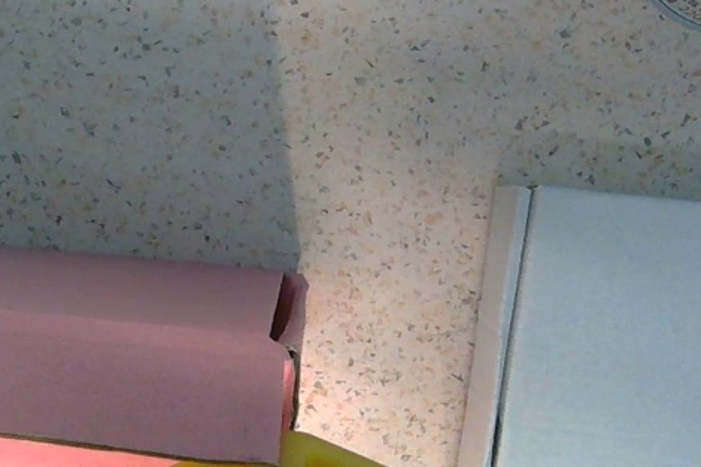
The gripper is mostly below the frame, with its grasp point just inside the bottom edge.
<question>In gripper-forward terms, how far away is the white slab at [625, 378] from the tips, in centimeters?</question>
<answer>9 centimeters</answer>
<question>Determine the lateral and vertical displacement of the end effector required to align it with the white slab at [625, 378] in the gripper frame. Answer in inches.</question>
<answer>Right: 5 inches / down: 2 inches</answer>
